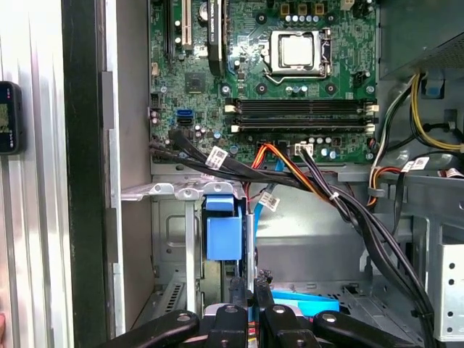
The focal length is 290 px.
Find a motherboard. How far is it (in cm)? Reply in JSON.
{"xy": [247, 74], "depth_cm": 30.8}
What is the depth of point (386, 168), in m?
0.292
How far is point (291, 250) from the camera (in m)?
0.335
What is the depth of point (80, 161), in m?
0.153
